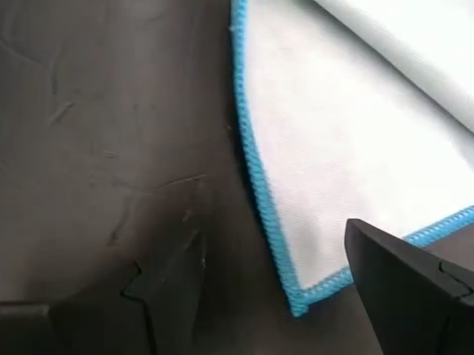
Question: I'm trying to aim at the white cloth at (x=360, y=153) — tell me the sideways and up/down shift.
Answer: 1.2 inches to the right and 1.0 inches up.

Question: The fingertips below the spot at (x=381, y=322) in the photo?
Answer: No.

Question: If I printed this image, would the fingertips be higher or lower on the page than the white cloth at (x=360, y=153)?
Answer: Lower.

